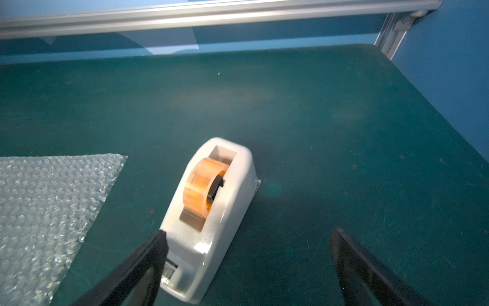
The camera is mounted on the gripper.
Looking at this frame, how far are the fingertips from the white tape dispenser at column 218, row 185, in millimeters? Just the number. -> 55
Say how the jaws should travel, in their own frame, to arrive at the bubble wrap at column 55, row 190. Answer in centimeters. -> left by 22.6, down by 4.5, forward by 9.8
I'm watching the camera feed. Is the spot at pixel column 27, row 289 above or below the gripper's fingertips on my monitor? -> below
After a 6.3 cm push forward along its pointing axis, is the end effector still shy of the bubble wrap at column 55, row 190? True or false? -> true
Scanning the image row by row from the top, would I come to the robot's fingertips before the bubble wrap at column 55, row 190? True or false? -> false
